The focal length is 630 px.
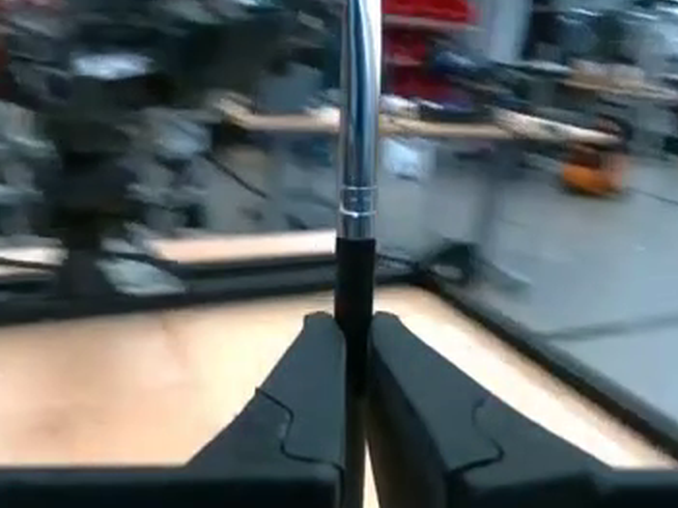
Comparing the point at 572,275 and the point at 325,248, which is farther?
the point at 572,275

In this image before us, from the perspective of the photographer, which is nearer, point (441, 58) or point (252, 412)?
point (252, 412)

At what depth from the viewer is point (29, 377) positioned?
0.456m

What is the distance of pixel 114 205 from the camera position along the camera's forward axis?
52.8cm

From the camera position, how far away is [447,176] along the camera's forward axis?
188.49 inches

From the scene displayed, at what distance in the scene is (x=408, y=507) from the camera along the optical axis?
7.6 cm

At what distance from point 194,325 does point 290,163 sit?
2.198 metres

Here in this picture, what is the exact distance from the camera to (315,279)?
659 millimetres

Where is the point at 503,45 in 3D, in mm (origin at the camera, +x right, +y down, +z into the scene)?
(1354, -1738, 5256)

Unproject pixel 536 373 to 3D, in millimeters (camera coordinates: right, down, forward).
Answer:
(172, 105, 570)

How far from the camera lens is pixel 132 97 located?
15.17 inches

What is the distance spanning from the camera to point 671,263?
367.6 centimetres

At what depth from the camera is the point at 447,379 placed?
79 millimetres

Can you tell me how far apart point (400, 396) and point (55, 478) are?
0.049m

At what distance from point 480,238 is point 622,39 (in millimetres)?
3035

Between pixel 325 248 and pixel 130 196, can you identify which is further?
pixel 325 248

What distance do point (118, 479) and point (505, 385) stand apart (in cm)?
54.1

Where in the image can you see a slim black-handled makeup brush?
(348, 112)
